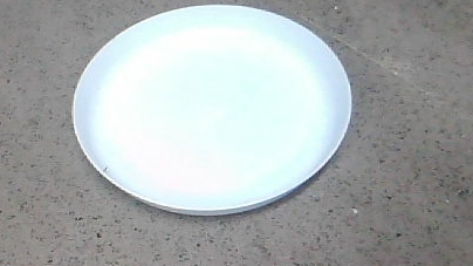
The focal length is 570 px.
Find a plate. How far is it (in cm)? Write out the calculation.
Location: (213, 107)
Edges: (73, 110), (350, 110)
Size in the image = 350 - 73 = 277 px
True size ≈ 18.2 cm
Distance = focal length × true size / size in the image = 570 × 18.2 / 277 = 37.5 cm
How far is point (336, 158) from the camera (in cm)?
36.9
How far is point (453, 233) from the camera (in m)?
0.33
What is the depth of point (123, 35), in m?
0.43
